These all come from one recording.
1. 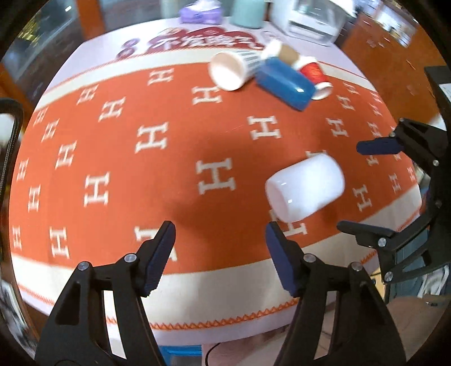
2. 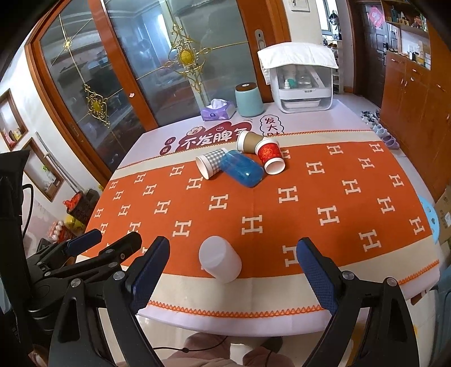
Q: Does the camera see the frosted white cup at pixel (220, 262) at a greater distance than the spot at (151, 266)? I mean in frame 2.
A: yep
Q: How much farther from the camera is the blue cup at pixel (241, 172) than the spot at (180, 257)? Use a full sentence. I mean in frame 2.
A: With the spot at (180, 257) set to zero depth, the blue cup at pixel (241, 172) sits at 58 mm.
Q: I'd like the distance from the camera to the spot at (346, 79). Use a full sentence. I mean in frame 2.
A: The range from the camera to the spot at (346, 79) is 2206 mm.
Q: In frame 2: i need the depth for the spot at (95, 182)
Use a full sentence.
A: The distance from the camera to the spot at (95, 182) is 1276 mm.
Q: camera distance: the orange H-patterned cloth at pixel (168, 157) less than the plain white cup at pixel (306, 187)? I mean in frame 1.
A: nope
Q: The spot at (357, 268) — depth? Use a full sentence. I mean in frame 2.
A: The camera is separated from the spot at (357, 268) by 251 mm.
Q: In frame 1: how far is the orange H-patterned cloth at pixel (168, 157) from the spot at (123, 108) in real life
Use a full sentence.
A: The distance separating the spot at (123, 108) and the orange H-patterned cloth at pixel (168, 157) is roughly 140 mm.
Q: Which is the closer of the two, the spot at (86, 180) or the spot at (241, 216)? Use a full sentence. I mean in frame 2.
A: Between the spot at (86, 180) and the spot at (241, 216), the one closer to the camera is the spot at (241, 216).
